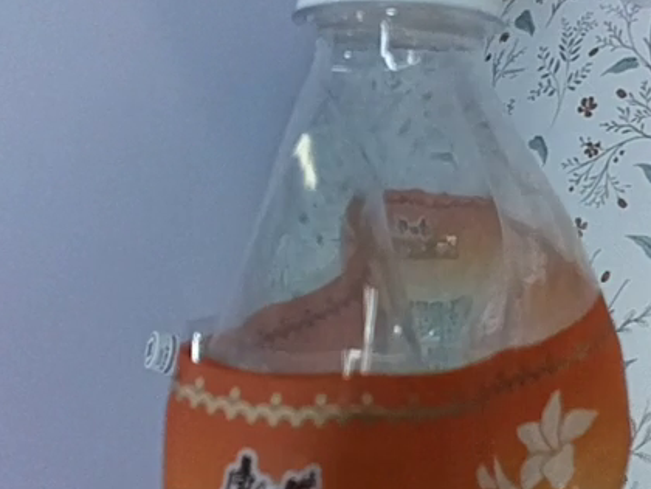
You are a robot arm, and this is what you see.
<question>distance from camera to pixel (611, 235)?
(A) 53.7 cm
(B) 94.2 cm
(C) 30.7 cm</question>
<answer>C</answer>
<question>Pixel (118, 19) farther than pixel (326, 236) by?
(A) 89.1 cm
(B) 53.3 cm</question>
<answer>B</answer>
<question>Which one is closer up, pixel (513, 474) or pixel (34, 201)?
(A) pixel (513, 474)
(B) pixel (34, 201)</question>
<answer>A</answer>
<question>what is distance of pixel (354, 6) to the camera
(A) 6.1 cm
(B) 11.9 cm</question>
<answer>A</answer>
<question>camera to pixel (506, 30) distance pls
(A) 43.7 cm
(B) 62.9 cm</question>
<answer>A</answer>
